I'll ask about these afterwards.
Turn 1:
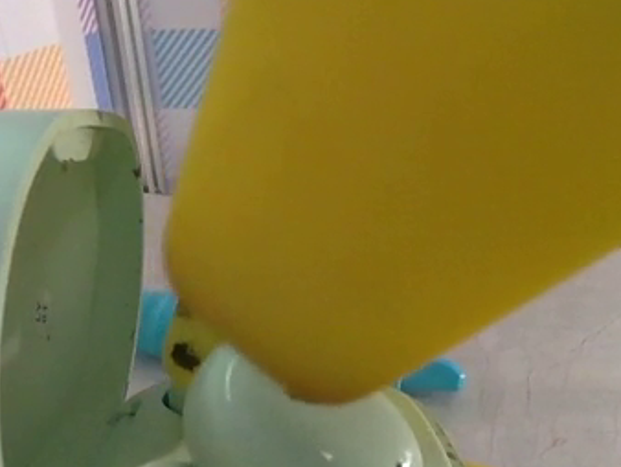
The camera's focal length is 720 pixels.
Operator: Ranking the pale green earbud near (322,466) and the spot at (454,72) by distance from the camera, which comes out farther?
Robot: The pale green earbud near (322,466)
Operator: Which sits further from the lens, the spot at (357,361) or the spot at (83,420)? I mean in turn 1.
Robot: The spot at (83,420)
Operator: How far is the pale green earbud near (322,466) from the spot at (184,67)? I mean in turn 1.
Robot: 78.0 centimeters
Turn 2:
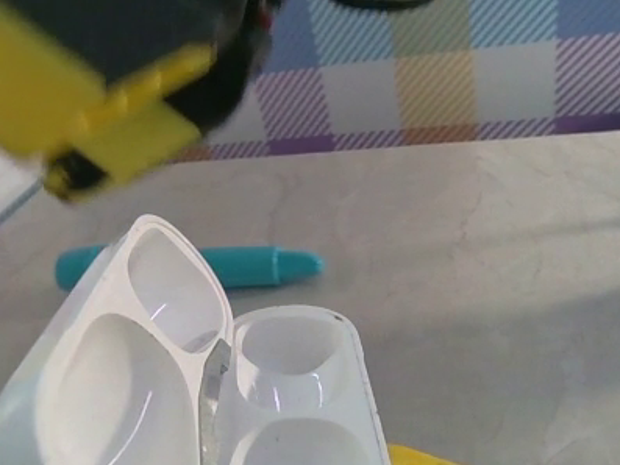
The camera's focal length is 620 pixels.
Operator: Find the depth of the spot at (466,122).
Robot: 73.3 centimeters
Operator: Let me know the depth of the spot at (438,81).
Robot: 71.5 centimeters
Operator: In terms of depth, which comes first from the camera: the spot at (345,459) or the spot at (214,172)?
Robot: The spot at (345,459)
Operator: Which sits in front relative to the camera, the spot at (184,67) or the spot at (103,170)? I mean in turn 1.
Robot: The spot at (103,170)
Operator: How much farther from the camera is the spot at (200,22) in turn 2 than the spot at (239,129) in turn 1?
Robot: 11.7 centimeters
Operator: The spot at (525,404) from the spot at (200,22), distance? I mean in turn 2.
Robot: 30.1 centimeters
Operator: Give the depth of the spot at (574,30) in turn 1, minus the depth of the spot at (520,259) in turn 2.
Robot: -44.5 centimeters
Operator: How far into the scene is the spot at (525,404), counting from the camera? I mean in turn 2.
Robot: 36.1 centimeters
